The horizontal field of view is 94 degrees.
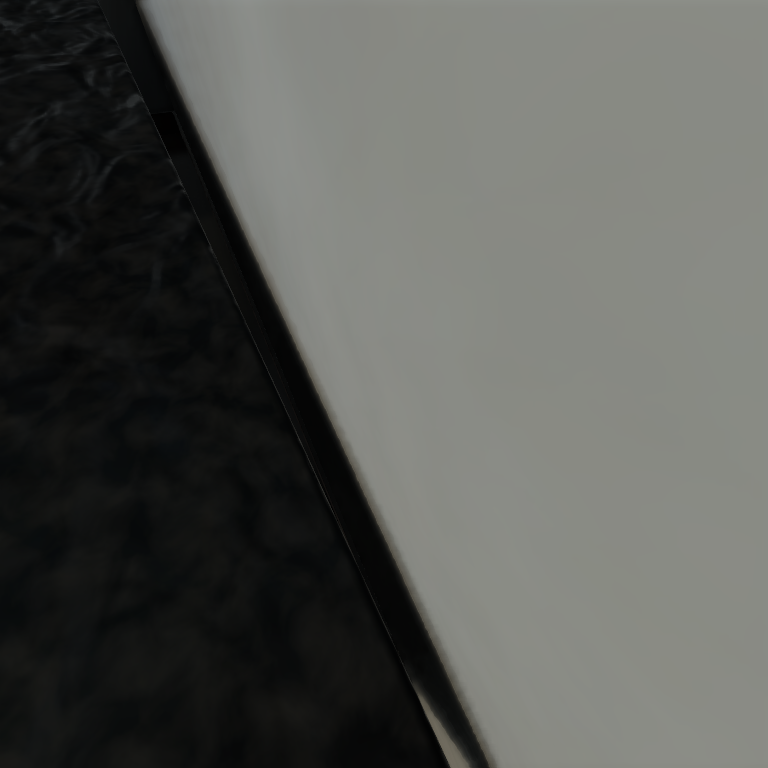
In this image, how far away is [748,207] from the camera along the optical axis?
37mm

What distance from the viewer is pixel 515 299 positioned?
72 mm

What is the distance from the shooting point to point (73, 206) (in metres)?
0.50

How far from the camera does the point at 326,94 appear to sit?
11.9cm

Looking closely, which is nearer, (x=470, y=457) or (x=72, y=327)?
(x=470, y=457)

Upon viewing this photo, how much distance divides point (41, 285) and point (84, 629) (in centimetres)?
39.1

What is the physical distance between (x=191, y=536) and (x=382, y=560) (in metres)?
0.24

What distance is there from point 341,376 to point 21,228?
53.2cm

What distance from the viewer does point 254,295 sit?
1061mm

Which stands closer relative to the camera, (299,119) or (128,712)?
(299,119)

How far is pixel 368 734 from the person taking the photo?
25.7 centimetres

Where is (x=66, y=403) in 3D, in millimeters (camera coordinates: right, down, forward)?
(-322, 20, 358)

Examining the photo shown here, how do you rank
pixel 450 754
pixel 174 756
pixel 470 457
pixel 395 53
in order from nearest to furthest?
pixel 395 53 < pixel 470 457 < pixel 174 756 < pixel 450 754

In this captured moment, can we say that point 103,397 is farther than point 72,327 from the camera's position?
No

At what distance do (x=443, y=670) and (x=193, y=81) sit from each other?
770mm

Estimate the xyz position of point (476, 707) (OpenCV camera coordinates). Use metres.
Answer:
(0.065, 0.227, 0.248)

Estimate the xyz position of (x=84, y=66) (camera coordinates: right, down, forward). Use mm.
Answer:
(-590, -625, 696)

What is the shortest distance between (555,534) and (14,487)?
44.1 centimetres

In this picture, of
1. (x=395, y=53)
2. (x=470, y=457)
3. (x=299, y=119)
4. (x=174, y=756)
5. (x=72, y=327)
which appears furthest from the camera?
(x=72, y=327)

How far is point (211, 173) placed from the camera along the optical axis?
0.86m

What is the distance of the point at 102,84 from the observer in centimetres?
66.9

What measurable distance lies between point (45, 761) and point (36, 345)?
1.199 ft

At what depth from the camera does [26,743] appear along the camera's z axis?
0.24m
